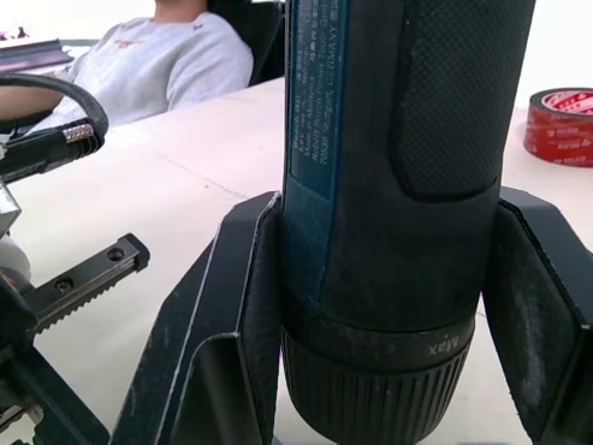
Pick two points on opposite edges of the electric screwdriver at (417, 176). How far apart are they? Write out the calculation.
True size ≈ 3.3 cm
Opposite edges: (285, 173), (499, 178)
Apparent size = √((499 - 285)² + (178 - 173)²) = 214 px
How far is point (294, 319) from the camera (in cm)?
8.2
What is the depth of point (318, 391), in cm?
8.5
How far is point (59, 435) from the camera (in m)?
0.131
